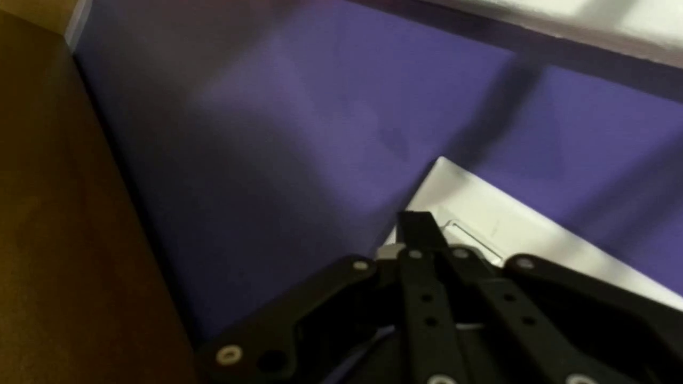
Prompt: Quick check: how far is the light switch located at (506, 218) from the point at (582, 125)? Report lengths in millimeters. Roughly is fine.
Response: 51 millimeters

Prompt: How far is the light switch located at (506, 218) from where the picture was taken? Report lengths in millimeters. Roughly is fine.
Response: 177 millimeters

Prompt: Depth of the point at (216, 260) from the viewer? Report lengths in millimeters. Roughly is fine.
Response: 335 millimeters

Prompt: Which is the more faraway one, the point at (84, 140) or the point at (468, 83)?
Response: The point at (84, 140)

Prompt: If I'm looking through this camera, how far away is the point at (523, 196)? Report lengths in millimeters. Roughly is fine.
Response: 178 millimeters

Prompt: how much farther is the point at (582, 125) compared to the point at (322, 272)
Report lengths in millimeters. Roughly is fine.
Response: 51 millimeters

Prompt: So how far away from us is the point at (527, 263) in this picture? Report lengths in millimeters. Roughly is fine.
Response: 119 millimeters

